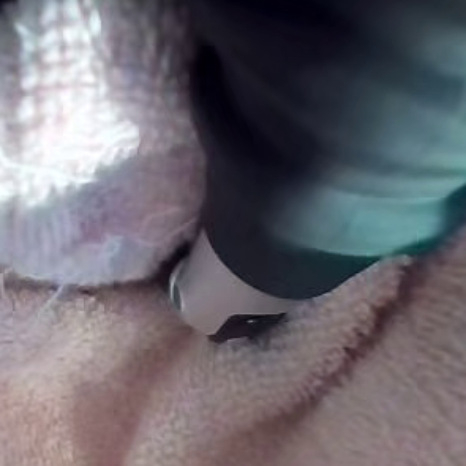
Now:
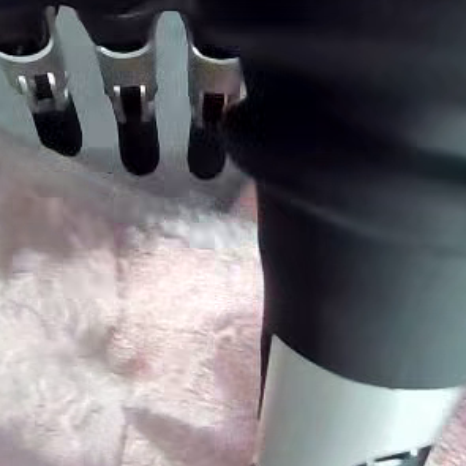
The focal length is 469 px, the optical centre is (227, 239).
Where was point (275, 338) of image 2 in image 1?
on the gripper
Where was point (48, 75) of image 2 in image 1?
out of view
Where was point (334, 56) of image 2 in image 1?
on the gripper
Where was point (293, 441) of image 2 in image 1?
moved
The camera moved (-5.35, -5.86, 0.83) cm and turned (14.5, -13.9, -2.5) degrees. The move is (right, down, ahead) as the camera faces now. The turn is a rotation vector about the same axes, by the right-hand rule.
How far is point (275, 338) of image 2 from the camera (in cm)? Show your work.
Match in image 1: it moves with the camera, so can't triangulate
Depth ≈ 6.9 cm
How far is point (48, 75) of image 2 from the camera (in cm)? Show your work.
Match in image 1: out of view, so can't triangulate
Depth ≈ 12.7 cm
